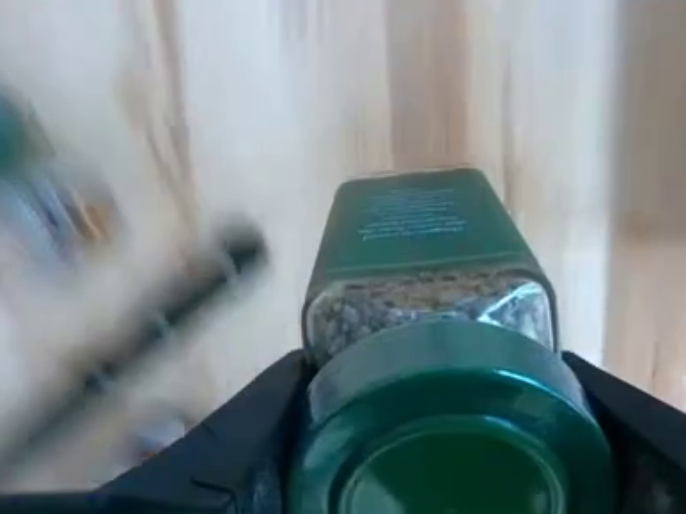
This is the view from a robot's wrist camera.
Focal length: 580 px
Prompt: Camera distance of the green-capped spice jar @ [435, 339]? Give it in metres. No need to be exact. Use a full sentence.
Response: The distance from the camera to the green-capped spice jar @ [435, 339] comes out to 0.07m.

Prompt: please estimate depth for the spot at pixel [617, 392]
Give it in metres. No need to be exact. Use a full sentence.
Response: Along the camera's viewing axis, the spot at pixel [617, 392] is 0.08m out.

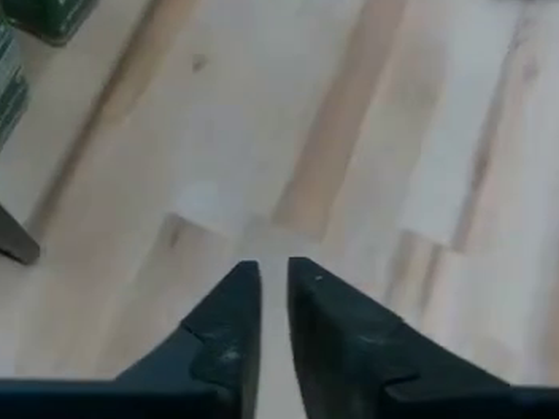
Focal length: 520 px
Prompt: Camera distance of the spot at pixel [189, 224]? Give it in metres. No need to be exact. Use a full sentence.
Response: The distance from the camera to the spot at pixel [189, 224] comes out to 0.28m.

Prompt: please estimate depth for the spot at pixel [192, 213]
Give it in metres. No need to be exact. Use a full sentence.
Response: Along the camera's viewing axis, the spot at pixel [192, 213] is 0.29m out.

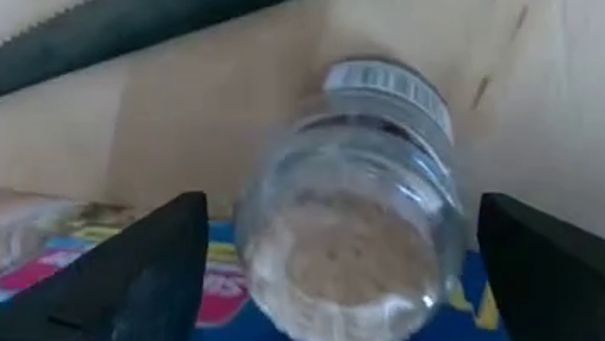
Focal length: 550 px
Prompt: Camera distance of the spot at pixel [165, 221]? Give it in metres. No need to be exact. Use a full sentence.
Response: The distance from the camera to the spot at pixel [165, 221] comes out to 0.09m.

Prompt: please estimate depth for the spot at pixel [133, 197]
Give it in metres. No need to be exact. Use a full sentence.
Response: Along the camera's viewing axis, the spot at pixel [133, 197] is 0.16m out.

